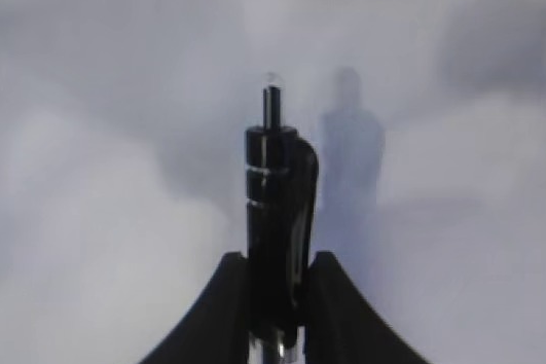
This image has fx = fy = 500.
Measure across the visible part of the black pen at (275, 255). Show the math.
Actual size ≈ 1.4 cm
Endpoints: (247, 256), (308, 255)
Apparent size = √((308 − 247)² + (256 − 255)²) = 61 px
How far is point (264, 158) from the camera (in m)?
0.10
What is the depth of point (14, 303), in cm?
15.2
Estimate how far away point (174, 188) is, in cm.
14.5
